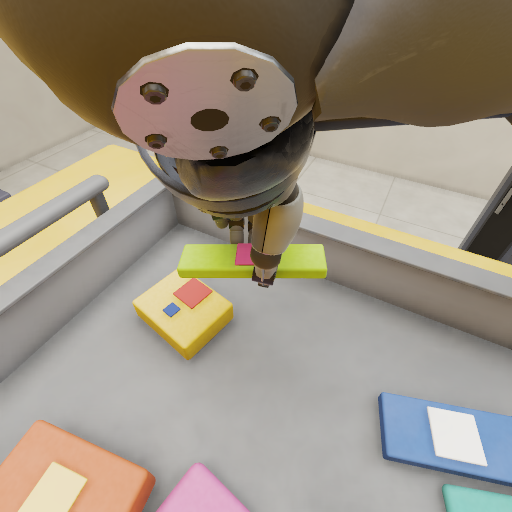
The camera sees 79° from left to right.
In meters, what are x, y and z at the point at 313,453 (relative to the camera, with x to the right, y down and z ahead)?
(0.055, 0.190, 0.298)

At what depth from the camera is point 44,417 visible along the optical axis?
0.318 metres

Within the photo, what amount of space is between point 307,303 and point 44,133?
100.16 inches

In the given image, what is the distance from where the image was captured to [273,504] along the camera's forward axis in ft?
0.888

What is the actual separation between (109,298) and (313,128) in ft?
1.327

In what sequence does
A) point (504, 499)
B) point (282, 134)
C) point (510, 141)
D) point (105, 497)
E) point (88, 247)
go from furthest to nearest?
point (510, 141) → point (88, 247) → point (504, 499) → point (105, 497) → point (282, 134)

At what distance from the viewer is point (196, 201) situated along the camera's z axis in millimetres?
107

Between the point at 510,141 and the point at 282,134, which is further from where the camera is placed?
the point at 510,141

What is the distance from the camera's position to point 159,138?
0.184ft

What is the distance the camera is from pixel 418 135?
1817 mm

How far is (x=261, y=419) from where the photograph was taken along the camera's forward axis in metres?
0.319

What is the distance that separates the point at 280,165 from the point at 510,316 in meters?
0.398

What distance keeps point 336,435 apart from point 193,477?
0.462ft

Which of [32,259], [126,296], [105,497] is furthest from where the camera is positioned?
[32,259]

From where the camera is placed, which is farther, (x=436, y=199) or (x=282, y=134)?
(x=436, y=199)

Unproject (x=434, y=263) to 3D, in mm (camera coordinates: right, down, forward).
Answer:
(207, 9, 360)

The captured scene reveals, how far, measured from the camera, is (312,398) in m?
0.334

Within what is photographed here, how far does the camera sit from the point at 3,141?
1.993 metres

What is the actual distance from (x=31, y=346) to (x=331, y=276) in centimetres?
38.5

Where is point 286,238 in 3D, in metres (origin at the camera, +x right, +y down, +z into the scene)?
(0.019, -0.011, 0.192)

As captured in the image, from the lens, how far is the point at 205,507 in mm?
255

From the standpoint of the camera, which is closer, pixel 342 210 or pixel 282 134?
pixel 282 134

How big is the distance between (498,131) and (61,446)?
2144mm
